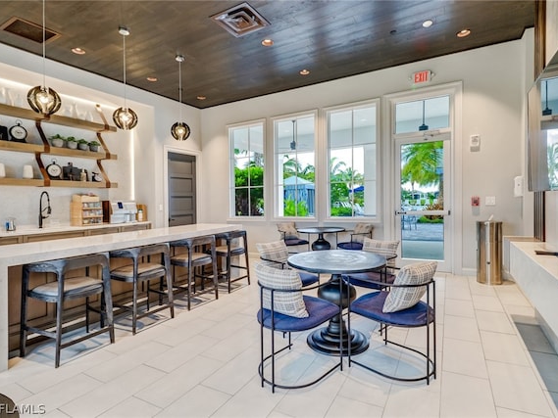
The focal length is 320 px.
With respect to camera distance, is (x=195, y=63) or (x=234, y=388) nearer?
(x=234, y=388)

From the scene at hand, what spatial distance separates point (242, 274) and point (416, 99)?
4279 mm

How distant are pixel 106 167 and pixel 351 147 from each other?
15.9ft

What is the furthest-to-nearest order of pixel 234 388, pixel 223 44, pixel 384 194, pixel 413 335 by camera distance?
pixel 384 194, pixel 223 44, pixel 413 335, pixel 234 388

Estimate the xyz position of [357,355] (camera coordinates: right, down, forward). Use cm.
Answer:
(66, 124, 268)

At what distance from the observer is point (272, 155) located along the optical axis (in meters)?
6.99

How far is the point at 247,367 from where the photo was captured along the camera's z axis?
254 centimetres

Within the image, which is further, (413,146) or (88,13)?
(413,146)

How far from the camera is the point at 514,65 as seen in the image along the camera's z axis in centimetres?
469

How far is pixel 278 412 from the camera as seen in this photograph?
1998 millimetres

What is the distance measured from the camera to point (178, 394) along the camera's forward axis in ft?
7.31

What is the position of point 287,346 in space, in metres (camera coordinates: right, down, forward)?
(0.08, 1.23, 2.86)

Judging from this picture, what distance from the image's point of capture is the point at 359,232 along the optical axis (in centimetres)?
571

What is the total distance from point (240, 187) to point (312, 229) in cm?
262

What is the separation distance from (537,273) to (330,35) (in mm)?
3794

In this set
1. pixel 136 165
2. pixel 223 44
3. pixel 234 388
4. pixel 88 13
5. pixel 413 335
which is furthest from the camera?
pixel 136 165

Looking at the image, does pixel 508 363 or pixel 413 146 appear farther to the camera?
pixel 413 146

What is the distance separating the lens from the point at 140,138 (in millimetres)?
6882

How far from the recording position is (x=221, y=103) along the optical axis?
753cm

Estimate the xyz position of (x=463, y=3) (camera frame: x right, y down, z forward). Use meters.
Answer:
(2.17, -2.42, 3.68)

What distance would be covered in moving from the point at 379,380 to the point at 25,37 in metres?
5.87

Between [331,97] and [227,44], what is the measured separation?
2.34 metres

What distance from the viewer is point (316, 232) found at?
5376 millimetres
